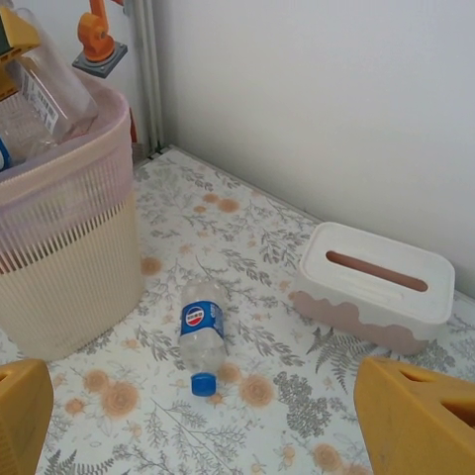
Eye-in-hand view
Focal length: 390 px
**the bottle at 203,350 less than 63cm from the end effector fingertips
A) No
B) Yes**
B

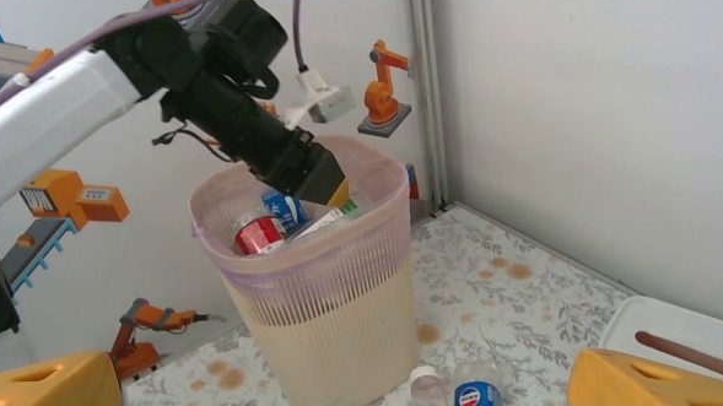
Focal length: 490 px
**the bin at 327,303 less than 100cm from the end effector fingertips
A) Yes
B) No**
A

